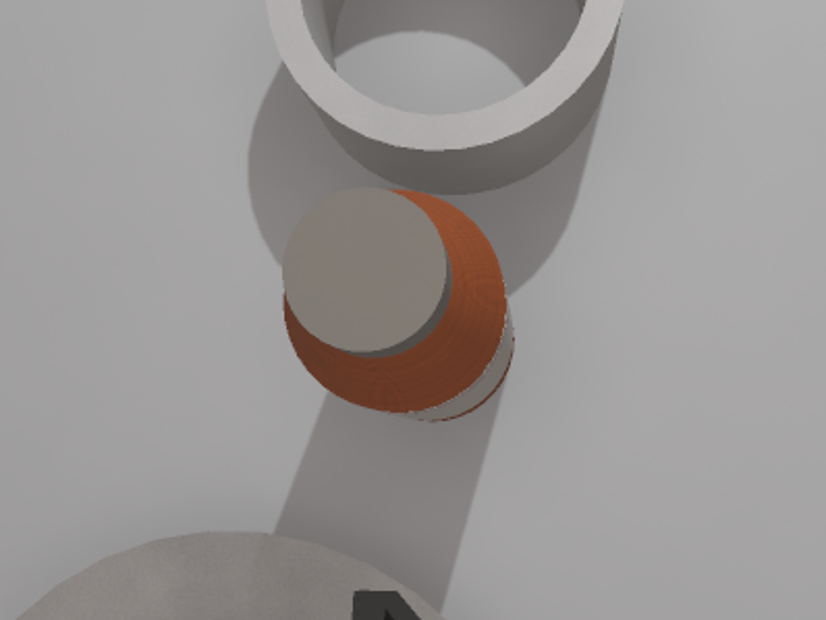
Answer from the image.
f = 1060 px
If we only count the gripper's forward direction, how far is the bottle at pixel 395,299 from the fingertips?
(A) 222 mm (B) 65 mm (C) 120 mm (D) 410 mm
B

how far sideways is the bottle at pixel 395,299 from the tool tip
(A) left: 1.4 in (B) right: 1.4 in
B

